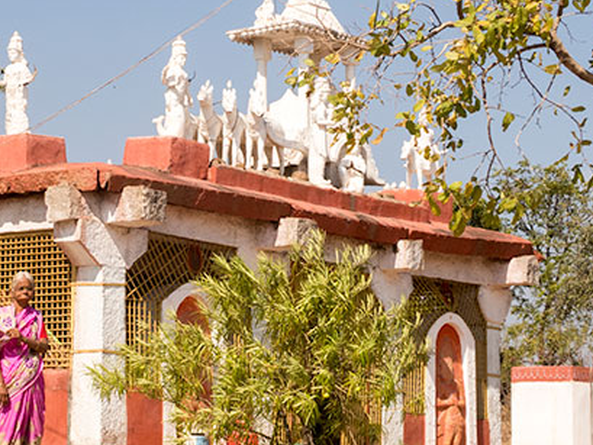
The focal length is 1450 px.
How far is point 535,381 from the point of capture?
53.3ft

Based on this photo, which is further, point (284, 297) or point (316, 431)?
point (316, 431)

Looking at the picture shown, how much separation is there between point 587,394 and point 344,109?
9.05 m

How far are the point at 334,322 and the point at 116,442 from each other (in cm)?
507

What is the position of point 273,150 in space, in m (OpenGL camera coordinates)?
(-0.28, 0.86, -17.30)

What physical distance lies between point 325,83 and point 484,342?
4226 millimetres

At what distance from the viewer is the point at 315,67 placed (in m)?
8.08

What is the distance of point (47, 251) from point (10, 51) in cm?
237

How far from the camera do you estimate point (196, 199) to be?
47.6 feet

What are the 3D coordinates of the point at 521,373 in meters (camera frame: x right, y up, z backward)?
(2.48, -1.67, -16.39)

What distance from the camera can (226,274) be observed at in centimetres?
964

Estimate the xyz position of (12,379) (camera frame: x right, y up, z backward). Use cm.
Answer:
(-218, -121, -1101)

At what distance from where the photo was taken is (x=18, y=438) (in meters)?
10.9

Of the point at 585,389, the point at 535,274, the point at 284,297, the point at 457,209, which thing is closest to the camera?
the point at 457,209

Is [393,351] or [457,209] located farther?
[393,351]

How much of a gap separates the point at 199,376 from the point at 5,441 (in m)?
2.21

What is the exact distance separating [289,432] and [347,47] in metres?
9.70

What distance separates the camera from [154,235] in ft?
47.7

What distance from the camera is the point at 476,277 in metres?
19.1

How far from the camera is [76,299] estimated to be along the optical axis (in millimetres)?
13856

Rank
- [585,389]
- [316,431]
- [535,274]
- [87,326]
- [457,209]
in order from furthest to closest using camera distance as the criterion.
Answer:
1. [535,274]
2. [585,389]
3. [87,326]
4. [316,431]
5. [457,209]

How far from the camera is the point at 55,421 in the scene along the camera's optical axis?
45.7 feet

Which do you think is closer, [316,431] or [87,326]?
[316,431]
